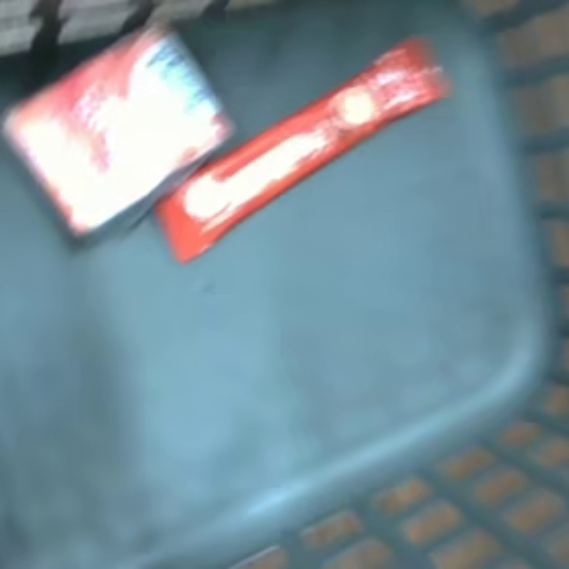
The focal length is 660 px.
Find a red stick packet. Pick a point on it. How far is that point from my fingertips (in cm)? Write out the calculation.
Where the fingertips would meet: pixel (276, 438), depth: about 9.5 cm
Red stick packet: pixel (232, 185), depth: about 28.9 cm
Ahead = object depth - fingertip depth = 28.9 - 9.5 = 19.4 cm
Right of the fingertips: about -2.1 cm
Down from the fingertips: about -4.2 cm
Distance = sqrt(ahead^2 + right^2 + down^2) = sqrt(19.4^2 + (-2.1)^2 + (-4.2)^2) = 20.0 cm
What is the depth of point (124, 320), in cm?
27.9
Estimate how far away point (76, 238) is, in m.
0.27
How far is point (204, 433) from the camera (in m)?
0.29
